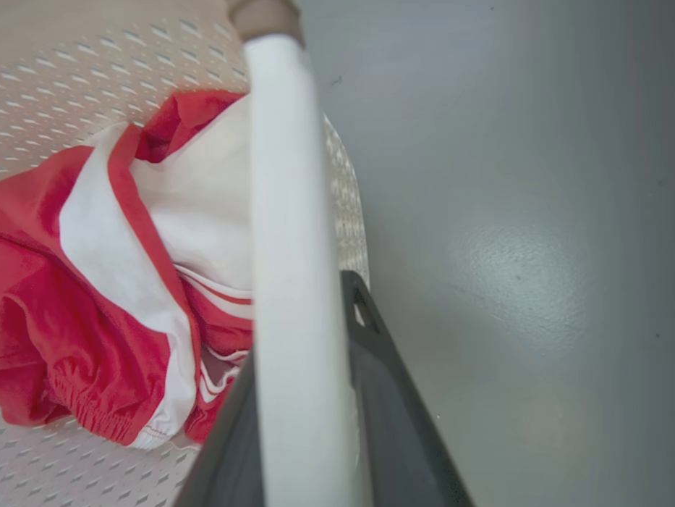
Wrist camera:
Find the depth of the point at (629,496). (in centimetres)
19.3cm
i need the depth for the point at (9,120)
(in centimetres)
14.1cm
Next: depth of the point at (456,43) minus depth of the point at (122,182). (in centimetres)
4.8cm
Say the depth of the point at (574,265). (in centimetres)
19.1cm
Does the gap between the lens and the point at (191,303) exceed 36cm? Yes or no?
no
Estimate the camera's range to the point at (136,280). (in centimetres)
15.5cm
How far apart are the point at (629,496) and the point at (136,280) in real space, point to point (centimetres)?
28.1cm
